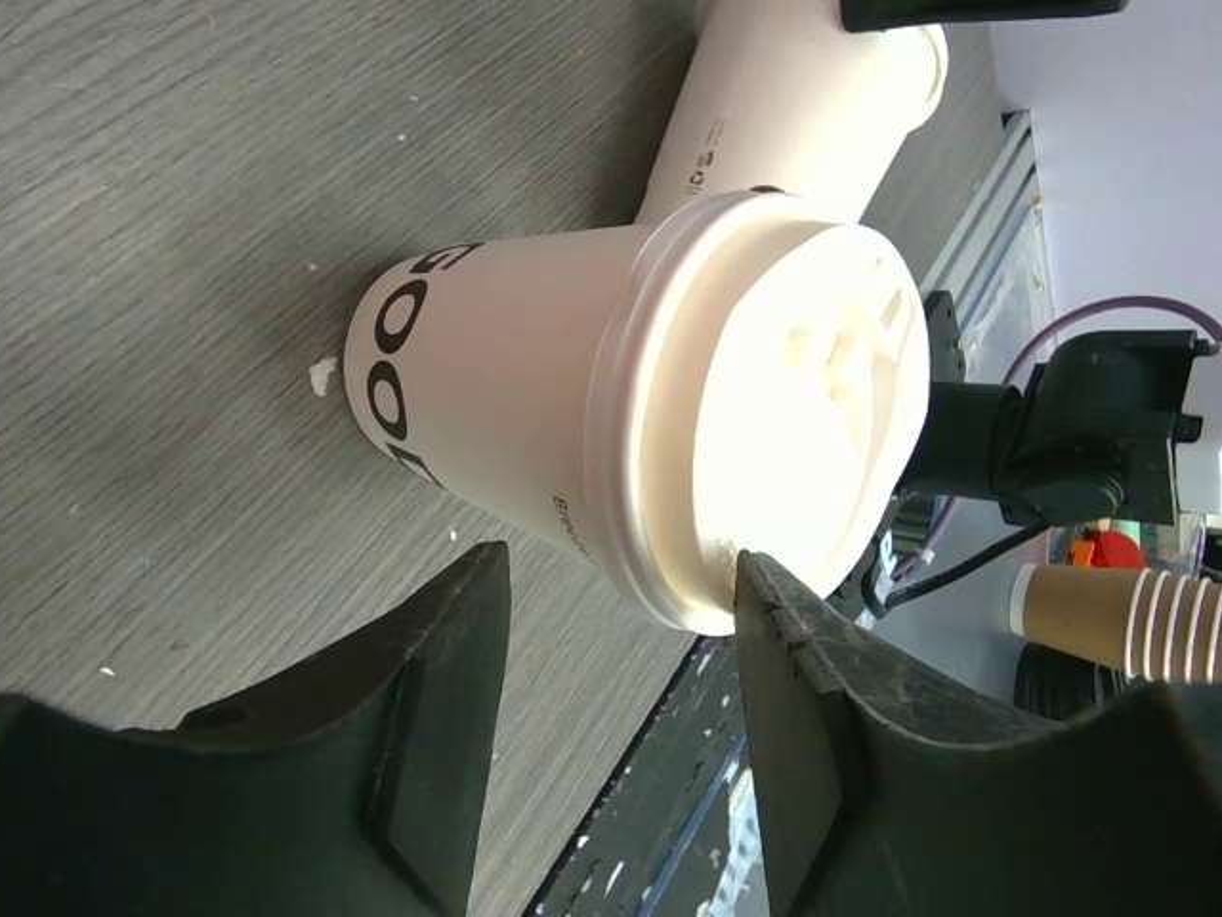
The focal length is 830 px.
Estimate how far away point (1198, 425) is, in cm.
34.5
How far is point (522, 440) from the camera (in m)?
0.15
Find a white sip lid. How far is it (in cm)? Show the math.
Pixel: (776, 373)
Endpoints: (667, 621), (830, 223)
Span in the image = √((830 − 667)² + (621 − 223)²) = 430 px
Physical span ≈ 7.1 cm
Distance from the camera = focal length × physical span ÷ span in the image = 830 × 7.1 ÷ 430 = 13.7 cm
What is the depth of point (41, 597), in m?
0.17
